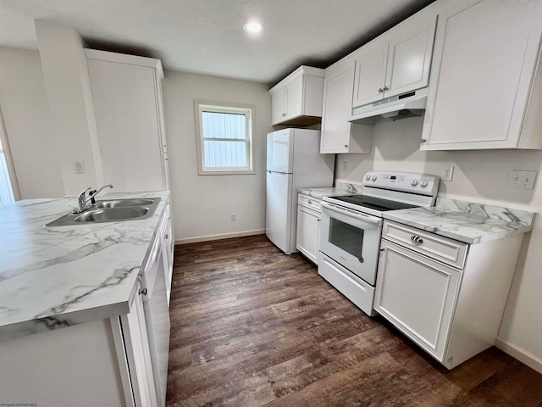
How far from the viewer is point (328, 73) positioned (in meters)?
2.57

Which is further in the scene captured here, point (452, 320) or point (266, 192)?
point (266, 192)

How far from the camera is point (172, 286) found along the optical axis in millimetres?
2291

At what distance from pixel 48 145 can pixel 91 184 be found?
3.57 ft

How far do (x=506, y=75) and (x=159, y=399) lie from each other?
2.44 metres

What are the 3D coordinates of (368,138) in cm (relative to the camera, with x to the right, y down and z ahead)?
(106, -70, 240)

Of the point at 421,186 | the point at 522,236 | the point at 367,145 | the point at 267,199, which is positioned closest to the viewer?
the point at 522,236

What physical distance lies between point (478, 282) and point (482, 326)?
406 mm

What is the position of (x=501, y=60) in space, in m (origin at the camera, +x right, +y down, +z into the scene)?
(1.28, -0.79, 1.23)

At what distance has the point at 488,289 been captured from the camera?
4.52 feet

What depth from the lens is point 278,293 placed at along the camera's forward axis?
7.09 feet

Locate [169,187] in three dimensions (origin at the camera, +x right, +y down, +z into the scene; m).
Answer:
(-1.39, -0.22, 3.04)

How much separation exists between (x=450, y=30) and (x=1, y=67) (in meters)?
4.18

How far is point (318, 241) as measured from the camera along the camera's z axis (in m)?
2.55

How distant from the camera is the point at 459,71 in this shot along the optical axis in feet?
4.63

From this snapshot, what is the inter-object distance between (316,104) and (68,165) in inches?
106

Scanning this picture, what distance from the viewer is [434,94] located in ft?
5.09

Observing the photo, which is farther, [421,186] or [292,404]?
[421,186]

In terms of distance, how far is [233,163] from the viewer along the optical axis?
3.55 metres

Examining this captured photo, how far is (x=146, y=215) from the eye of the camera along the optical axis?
142 centimetres

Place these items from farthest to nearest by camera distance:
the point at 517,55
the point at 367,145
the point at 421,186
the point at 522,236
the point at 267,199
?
the point at 267,199 → the point at 367,145 → the point at 421,186 → the point at 522,236 → the point at 517,55

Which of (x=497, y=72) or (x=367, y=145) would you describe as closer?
(x=497, y=72)

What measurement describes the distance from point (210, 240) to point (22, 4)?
115 inches
